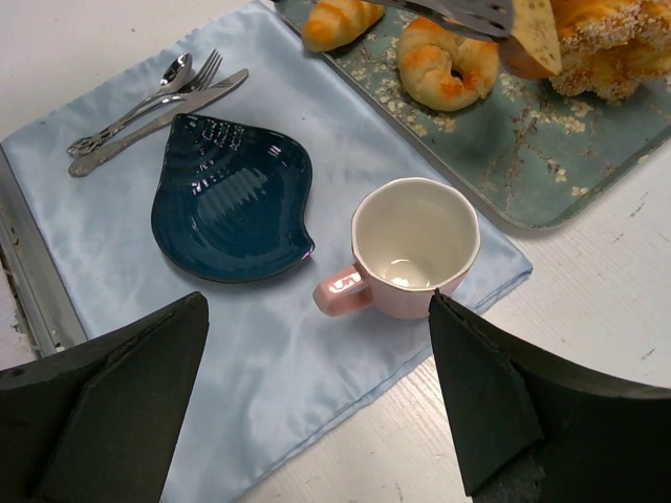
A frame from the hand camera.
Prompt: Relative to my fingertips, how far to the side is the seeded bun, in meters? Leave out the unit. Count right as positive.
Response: 0.237

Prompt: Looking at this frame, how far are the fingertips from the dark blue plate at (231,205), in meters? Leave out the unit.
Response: 0.272

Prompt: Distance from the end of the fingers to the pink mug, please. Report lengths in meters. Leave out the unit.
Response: 0.207

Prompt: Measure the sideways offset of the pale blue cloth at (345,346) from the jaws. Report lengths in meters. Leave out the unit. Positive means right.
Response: 0.014

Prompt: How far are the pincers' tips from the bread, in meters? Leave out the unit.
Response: 0.279

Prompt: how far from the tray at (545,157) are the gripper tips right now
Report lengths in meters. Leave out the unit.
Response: 0.349

